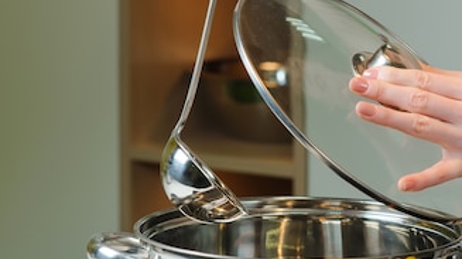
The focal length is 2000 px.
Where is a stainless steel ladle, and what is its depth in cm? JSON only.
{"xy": [177, 154], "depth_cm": 141.8}
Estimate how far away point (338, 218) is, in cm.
158.4
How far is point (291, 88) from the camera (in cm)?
144.3
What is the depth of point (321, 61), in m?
1.476
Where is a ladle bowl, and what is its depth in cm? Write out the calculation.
Location: (195, 184)
Edges: (164, 147), (228, 220)
Apparent size = sqrt((228 - 164)^2 + (220 - 147)^2) = 97 px
Physical size ≈ 6.8 cm
Depth = focal length * physical size / apparent size = 2000 * 6.8 / 97 = 140.2 cm
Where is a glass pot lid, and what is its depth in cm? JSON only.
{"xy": [321, 96], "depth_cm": 145.9}
